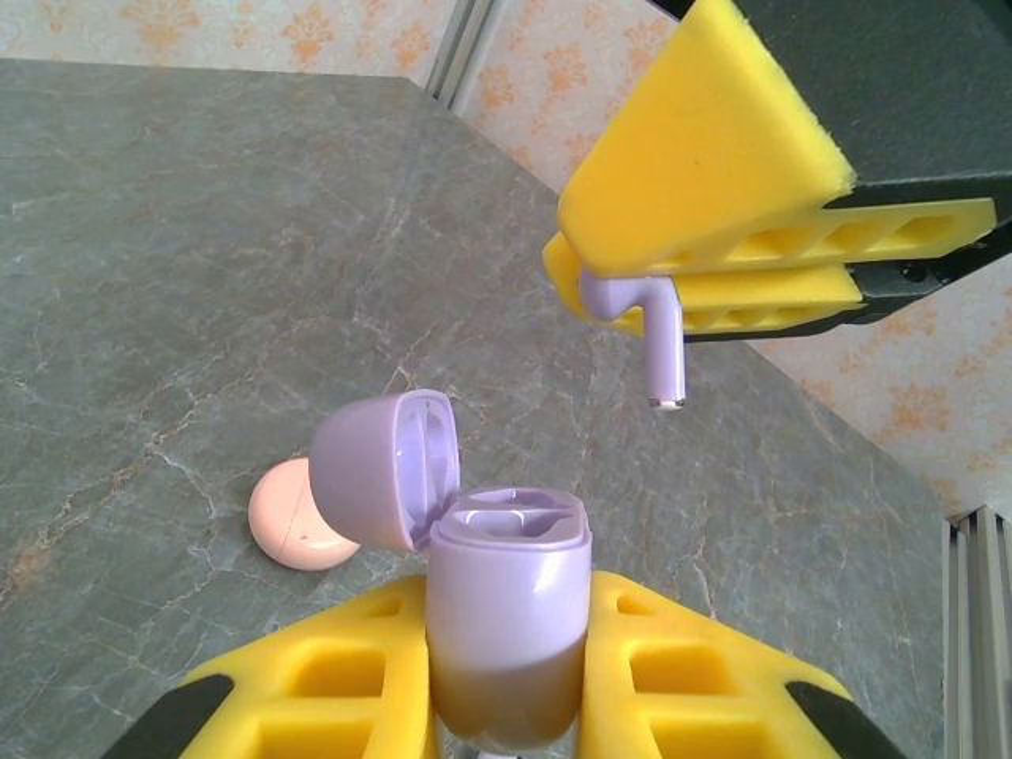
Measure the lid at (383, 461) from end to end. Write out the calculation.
Actual span ≈ 1.9 cm
Endpoints: (381, 398), (388, 548)
Span in pixels = sqrt((388 - 381)^2 + (548 - 398)^2) = 150 px
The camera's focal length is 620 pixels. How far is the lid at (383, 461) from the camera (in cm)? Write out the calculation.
Depth = focal length * actual span / span in pixels = 620 * 1.9 / 150 = 7.9 cm
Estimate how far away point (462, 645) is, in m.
0.068
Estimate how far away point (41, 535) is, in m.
0.220
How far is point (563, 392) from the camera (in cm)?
41.8
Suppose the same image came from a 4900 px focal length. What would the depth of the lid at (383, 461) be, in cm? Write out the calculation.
Depth = focal length * actual span / span in pixels = 4900 * 1.9 / 150 = 62.1 cm
